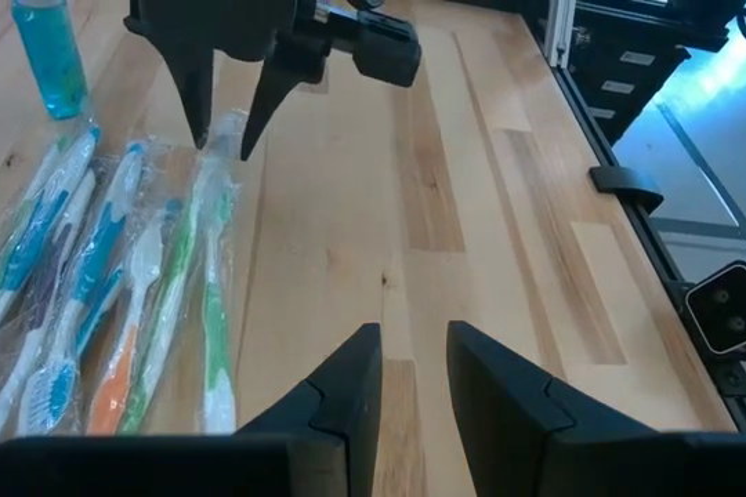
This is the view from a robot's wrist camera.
<question>For a loop over y counting down from height-1 in top-left-origin pixel coordinates, which is reached first, the toothbrush near (47,391) or the small blue bottle near (57,68)?</question>
<answer>the toothbrush</answer>
<question>When a scanner sweeps this picture from top to bottom, does it reach the small blue bottle near (57,68) later than the toothbrush near (47,391)?</question>
<answer>no</answer>
<question>Measuring x from the photo's centre, increasing to the right, is the small blue bottle near (57,68)'s horizontal error positive or negative?</question>
<answer>negative</answer>
